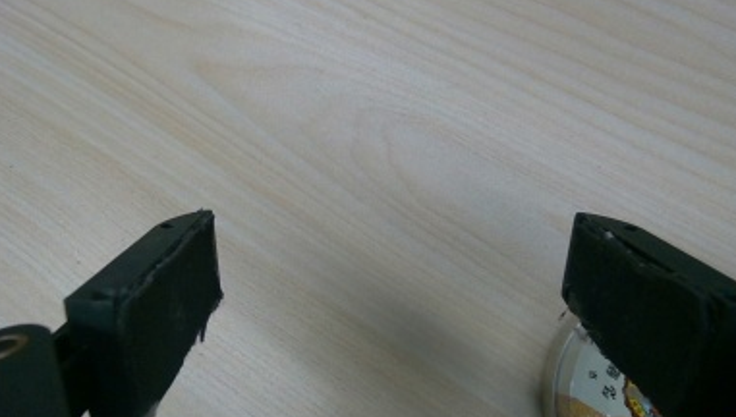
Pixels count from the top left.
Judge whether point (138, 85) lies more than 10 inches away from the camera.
No.
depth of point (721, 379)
0.064 meters.
